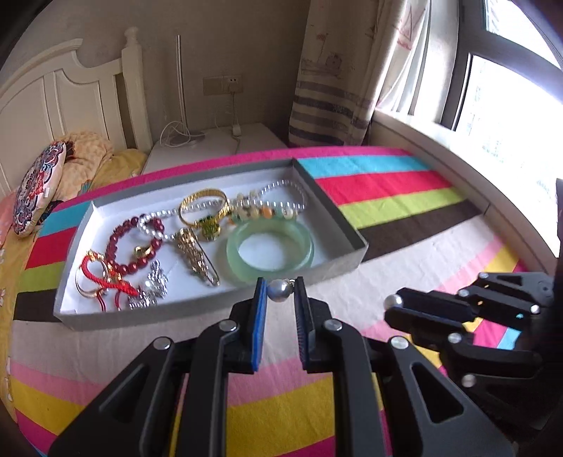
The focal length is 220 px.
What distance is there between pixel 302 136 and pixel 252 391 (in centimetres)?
76.1

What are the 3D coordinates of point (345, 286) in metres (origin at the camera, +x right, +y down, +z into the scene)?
(0.058, 0.049, 0.184)

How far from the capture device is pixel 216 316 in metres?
0.16

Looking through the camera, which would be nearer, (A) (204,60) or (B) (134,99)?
(B) (134,99)

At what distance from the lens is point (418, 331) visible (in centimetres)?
9.7

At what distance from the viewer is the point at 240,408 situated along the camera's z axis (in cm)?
10.9

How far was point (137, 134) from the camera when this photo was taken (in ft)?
2.34

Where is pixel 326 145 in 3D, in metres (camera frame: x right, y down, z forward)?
(0.168, -0.315, 0.735)

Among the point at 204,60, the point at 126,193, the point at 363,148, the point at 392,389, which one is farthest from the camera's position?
the point at 204,60

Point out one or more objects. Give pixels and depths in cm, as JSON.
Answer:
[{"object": "pearl earring", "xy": [280, 290], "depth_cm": 12.3}]

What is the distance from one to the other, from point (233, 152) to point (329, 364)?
711 mm

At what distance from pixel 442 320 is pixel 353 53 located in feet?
2.57

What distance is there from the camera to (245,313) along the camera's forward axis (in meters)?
0.09

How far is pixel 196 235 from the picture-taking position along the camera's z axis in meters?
0.21

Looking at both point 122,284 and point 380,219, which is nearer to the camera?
point 122,284

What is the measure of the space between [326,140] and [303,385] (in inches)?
29.94

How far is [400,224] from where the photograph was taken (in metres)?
0.25

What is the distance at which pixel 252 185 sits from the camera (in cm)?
28.0
